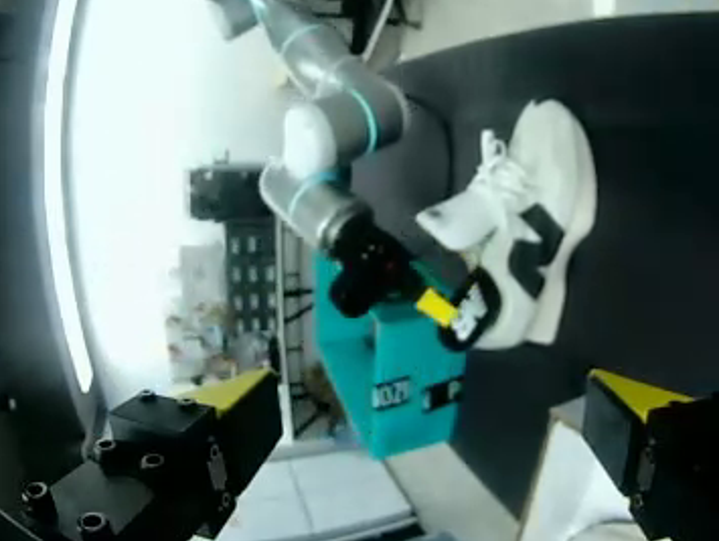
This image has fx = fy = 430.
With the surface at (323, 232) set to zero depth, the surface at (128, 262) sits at 2587 mm.
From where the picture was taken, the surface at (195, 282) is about 3274 mm away.
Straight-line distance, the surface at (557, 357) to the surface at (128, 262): 3423 mm.
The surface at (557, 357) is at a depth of 470 mm.
